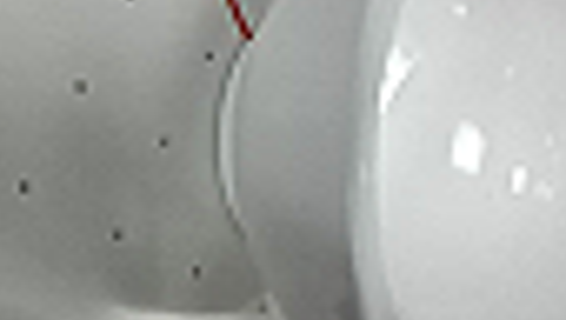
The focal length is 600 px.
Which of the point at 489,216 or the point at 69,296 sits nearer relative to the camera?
the point at 69,296

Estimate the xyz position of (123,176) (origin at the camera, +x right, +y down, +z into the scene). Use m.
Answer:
(-0.038, 0.004, 0.143)

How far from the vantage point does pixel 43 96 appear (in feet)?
0.423

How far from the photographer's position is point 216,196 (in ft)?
0.524

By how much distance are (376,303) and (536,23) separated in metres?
0.112

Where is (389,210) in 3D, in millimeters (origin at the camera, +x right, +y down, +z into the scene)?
(31, 15, 182)

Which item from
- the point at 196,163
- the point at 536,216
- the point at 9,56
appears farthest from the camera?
the point at 536,216

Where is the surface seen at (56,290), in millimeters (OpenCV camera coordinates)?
(-51, 30, 134)

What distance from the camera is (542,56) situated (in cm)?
17.3

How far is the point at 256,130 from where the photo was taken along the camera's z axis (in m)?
0.109

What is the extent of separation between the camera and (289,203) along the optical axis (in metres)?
0.100

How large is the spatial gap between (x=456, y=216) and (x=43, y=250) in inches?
4.54

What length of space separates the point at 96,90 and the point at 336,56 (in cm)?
6.9

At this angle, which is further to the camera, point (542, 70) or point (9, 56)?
point (542, 70)

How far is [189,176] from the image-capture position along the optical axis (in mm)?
154

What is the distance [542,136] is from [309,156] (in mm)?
109

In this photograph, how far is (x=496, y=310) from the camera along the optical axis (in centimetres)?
17.0

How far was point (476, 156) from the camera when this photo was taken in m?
0.182

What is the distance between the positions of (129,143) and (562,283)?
0.400ft

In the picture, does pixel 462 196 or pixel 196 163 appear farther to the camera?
pixel 462 196

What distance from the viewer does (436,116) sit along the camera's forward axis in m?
0.182

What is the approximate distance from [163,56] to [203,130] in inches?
0.85

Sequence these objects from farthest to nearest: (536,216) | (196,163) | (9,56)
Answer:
(536,216) → (196,163) → (9,56)
